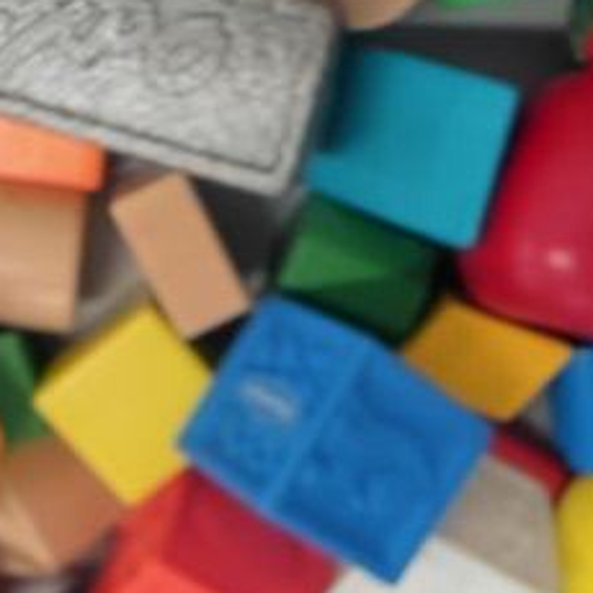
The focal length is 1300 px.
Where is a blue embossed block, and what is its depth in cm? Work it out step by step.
Pixel: (318, 426)
Endpoints: (222, 366), (446, 509)
Size in the image = √((446 − 222)² + (509 − 366)²) = 266 px
Real size ≈ 7.5 cm
Depth = focal length × real size / size in the image = 1300 × 7.5 / 266 = 36.7 cm
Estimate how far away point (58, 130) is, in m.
0.34
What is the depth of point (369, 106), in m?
0.36
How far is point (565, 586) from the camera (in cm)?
40.6
